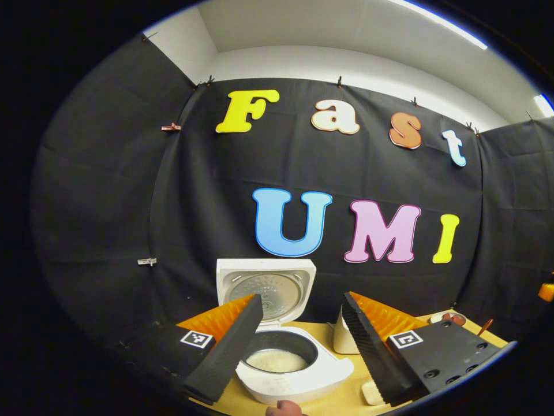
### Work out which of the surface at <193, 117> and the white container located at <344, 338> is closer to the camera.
the white container located at <344, 338>

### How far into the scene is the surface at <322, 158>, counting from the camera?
approx. 76.7cm

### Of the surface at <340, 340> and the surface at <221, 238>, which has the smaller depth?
the surface at <340, 340>

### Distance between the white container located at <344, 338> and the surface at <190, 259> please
approx. 74.5cm

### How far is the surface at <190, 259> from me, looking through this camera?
approx. 78.8cm

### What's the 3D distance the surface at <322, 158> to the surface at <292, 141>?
approx. 16.3cm

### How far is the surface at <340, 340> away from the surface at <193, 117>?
approx. 130.3cm

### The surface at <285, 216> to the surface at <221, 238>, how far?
approx. 30.3cm

